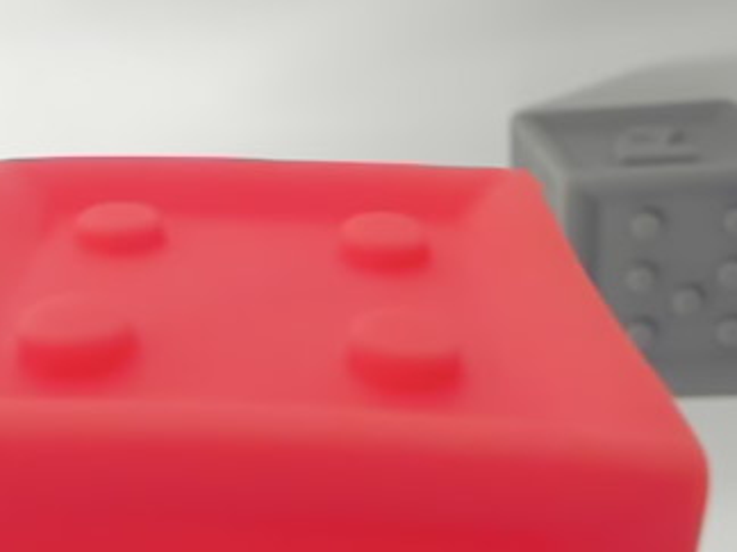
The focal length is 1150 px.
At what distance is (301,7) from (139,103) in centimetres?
4.6

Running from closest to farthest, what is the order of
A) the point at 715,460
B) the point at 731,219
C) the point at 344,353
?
the point at 344,353
the point at 731,219
the point at 715,460

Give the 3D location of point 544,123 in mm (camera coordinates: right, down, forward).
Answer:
(43, -37, 282)

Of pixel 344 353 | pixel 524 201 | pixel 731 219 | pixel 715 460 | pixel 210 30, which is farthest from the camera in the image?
pixel 715 460

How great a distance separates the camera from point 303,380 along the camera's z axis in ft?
0.240

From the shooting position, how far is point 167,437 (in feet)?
0.222

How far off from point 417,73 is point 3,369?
0.220 metres

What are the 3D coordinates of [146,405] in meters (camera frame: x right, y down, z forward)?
(-0.013, 0.008, 0.069)

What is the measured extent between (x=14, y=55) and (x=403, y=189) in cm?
19.8

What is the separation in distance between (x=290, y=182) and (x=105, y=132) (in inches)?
7.56

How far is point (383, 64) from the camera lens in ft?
0.920

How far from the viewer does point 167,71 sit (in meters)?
0.277

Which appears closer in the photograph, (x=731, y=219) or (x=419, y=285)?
(x=419, y=285)

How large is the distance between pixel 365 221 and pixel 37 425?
3.6cm

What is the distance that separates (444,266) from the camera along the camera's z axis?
0.300 ft

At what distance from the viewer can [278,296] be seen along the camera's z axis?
0.276 ft

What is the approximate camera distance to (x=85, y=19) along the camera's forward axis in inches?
10.65

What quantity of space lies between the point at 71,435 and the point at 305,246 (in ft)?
0.102

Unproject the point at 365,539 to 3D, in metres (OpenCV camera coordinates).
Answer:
(0.000, 0.016, 0.071)

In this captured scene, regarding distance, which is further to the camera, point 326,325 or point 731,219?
point 731,219

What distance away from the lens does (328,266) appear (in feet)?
0.294

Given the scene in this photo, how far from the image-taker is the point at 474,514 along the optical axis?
7.1 cm

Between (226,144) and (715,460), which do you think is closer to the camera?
(226,144)
